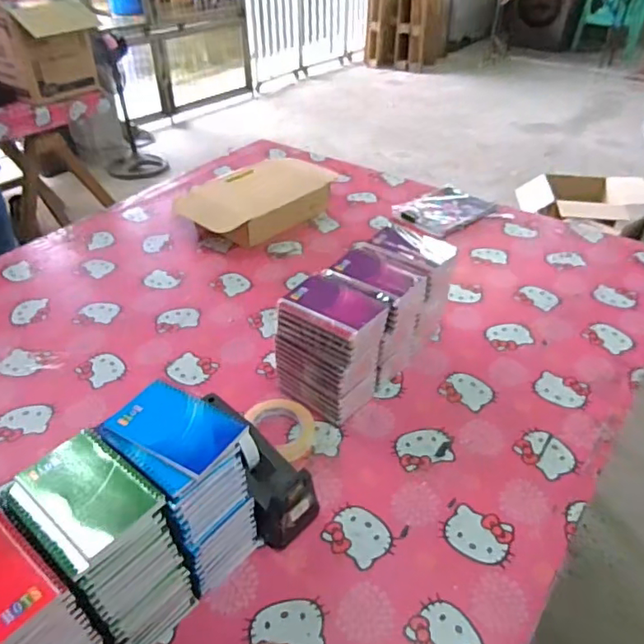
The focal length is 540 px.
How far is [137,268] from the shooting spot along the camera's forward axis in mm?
1151

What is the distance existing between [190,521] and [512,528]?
16.15 inches

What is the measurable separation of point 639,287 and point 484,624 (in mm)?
792

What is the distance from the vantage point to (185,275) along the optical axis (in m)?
1.13

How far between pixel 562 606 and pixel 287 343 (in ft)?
4.02

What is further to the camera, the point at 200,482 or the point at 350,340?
the point at 350,340

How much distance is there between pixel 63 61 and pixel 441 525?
2098 millimetres

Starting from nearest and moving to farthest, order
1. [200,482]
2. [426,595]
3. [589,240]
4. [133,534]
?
1. [133,534]
2. [200,482]
3. [426,595]
4. [589,240]

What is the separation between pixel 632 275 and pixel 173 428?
999 mm

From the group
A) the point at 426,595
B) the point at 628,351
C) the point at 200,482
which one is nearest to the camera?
the point at 200,482

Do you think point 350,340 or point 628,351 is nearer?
point 350,340

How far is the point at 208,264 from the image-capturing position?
1167mm

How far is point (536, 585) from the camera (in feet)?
2.03

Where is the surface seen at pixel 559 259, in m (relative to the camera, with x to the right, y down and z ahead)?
(0.502, -0.127, 1.182)

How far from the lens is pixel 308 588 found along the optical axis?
611mm

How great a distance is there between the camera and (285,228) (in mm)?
1240

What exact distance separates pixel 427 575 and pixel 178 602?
291 mm

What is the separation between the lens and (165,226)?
1301 millimetres

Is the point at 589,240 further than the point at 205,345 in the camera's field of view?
Yes

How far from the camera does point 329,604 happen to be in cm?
59.5

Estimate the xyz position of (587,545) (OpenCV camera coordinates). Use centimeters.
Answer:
(75.9, 64.3, 152.4)

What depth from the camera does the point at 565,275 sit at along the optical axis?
1.15 meters

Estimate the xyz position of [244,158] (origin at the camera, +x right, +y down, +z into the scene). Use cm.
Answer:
(-23.7, -48.6, 167.9)
